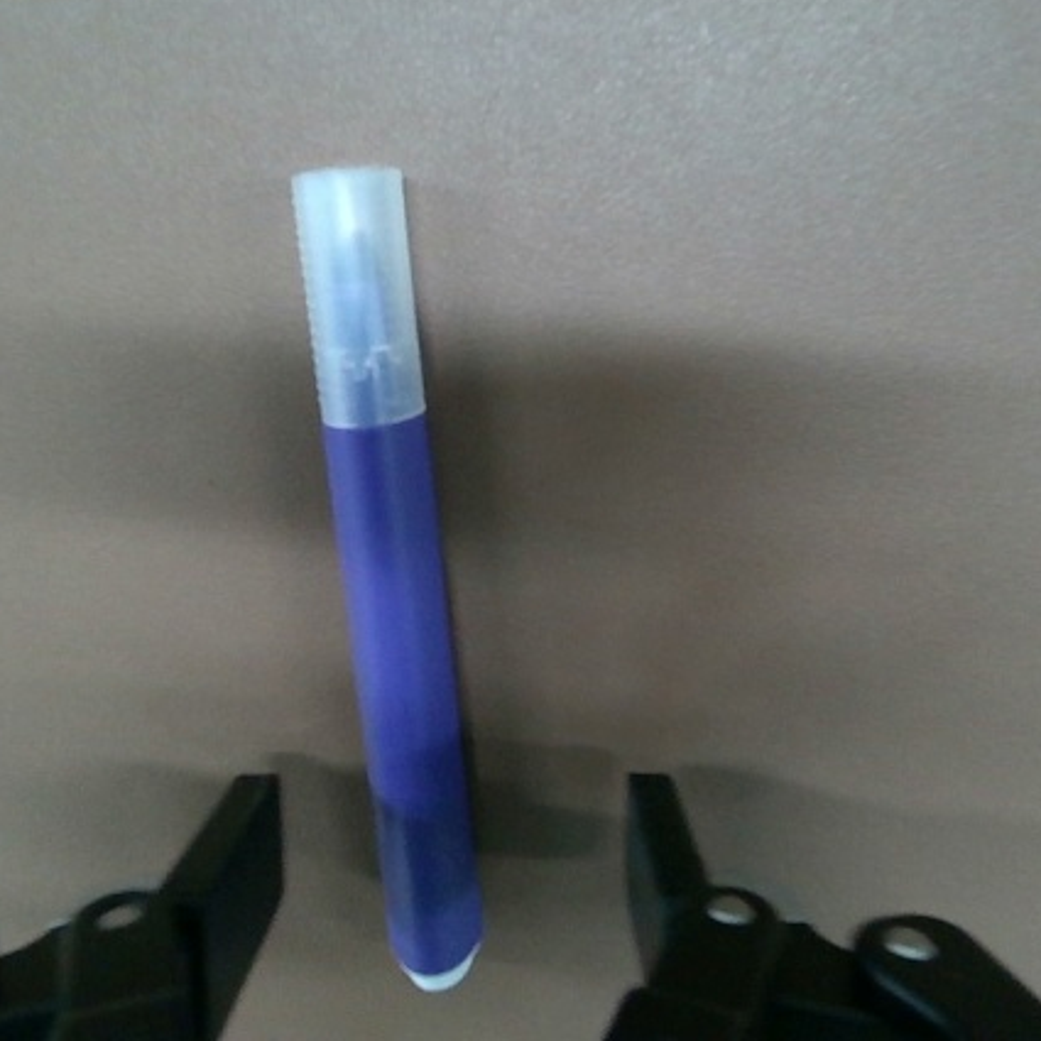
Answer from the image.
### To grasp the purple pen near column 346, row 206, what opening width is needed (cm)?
1.4 cm.

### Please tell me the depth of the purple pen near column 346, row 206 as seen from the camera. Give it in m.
0.128 m.

